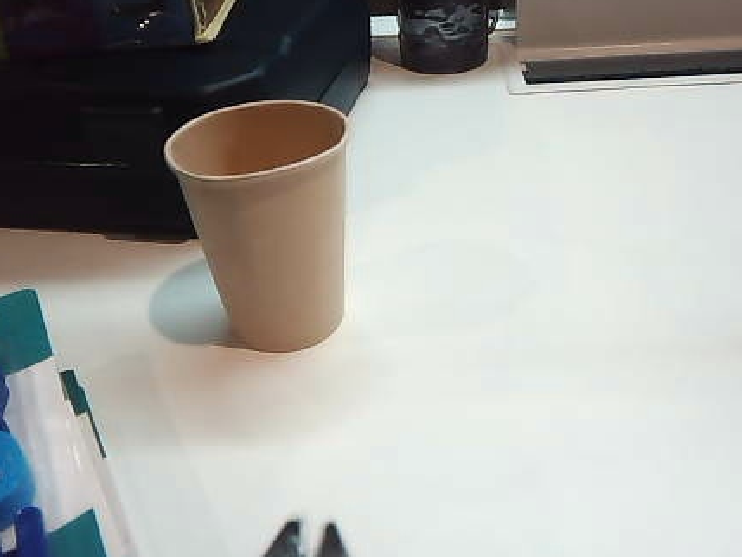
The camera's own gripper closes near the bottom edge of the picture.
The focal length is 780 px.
Operator: Give the lateral move that would center the gripper on the beige paper cup.
Robot: 3.9 centimeters left
Operator: what's the forward distance to the beige paper cup from the fingertips along the approach axis
Robot: 20.6 centimeters
